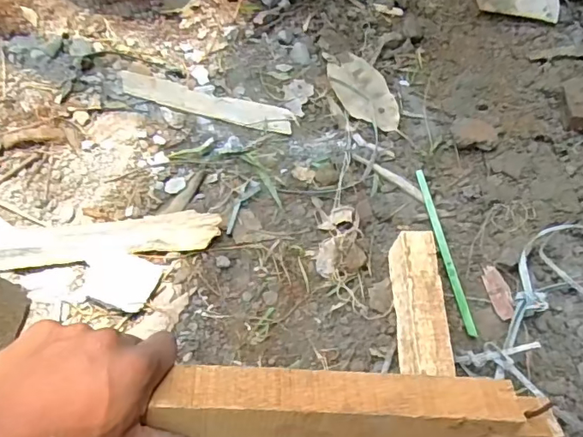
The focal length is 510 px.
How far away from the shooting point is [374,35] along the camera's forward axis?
735 millimetres

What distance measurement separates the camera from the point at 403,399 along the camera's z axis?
1.152ft

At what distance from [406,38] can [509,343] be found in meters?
0.45

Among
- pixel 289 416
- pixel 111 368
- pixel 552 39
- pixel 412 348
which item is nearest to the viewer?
pixel 111 368

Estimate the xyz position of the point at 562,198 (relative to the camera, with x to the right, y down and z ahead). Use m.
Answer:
(0.302, -0.022, 0.573)

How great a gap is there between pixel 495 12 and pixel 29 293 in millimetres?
720

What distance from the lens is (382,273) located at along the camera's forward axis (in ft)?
1.74

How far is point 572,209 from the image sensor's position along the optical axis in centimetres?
56.0

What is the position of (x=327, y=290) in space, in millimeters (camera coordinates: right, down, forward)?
(37, 73, 517)

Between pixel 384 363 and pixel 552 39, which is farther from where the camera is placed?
pixel 552 39

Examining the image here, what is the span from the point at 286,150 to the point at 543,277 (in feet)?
1.03

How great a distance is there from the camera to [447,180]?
603 millimetres

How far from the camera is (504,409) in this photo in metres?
0.36

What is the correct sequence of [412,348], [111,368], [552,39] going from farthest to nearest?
1. [552,39]
2. [412,348]
3. [111,368]

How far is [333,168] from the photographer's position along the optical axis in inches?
23.72

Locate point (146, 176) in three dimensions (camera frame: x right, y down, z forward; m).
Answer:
(-0.164, -0.047, 0.581)

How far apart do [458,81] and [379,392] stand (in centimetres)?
48.4

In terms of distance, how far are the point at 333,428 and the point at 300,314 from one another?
169mm

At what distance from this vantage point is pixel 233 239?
0.56 metres

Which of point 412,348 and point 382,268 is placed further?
point 382,268

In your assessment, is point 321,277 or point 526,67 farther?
point 526,67

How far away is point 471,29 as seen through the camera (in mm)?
759

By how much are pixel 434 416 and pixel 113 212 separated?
38.0cm
